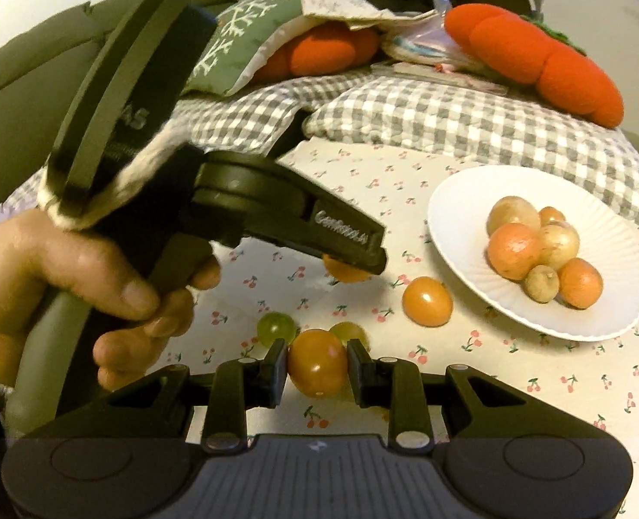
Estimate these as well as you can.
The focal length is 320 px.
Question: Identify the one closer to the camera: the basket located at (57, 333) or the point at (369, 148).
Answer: No basket in view.

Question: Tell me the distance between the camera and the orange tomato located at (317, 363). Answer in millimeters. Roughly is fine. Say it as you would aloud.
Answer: One hundred twenty-six millimetres.

